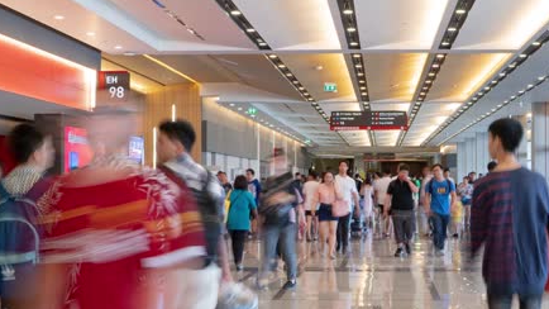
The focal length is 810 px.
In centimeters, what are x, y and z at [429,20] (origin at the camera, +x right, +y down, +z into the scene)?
(283, -244, 1473)

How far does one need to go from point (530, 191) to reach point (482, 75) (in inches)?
734

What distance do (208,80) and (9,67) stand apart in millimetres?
10262

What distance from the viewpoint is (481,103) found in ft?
89.3

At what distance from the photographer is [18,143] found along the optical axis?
4.45m

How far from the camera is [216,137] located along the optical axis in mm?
27697

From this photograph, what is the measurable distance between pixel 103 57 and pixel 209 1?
615 centimetres

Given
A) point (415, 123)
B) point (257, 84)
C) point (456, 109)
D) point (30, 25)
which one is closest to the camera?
point (30, 25)

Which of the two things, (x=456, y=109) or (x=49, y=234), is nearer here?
(x=49, y=234)

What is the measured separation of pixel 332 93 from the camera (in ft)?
86.9

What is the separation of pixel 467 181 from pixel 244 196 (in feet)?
37.4

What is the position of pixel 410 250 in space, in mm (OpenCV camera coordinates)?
(2510, 1766, 14830)

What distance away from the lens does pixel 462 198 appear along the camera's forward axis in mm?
20169

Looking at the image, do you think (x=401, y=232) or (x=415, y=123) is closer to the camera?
(x=401, y=232)

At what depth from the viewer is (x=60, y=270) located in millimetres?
2357

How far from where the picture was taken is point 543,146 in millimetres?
29400

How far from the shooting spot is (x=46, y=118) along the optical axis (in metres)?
15.3

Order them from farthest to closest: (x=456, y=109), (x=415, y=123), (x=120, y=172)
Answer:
(x=415, y=123) → (x=456, y=109) → (x=120, y=172)

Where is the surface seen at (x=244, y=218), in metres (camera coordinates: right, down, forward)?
(-0.39, 0.85, 10.84)

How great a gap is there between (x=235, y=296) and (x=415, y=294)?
5.05 m

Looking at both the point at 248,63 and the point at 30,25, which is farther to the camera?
the point at 248,63

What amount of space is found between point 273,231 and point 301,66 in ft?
35.7

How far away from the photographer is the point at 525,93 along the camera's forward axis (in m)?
24.7
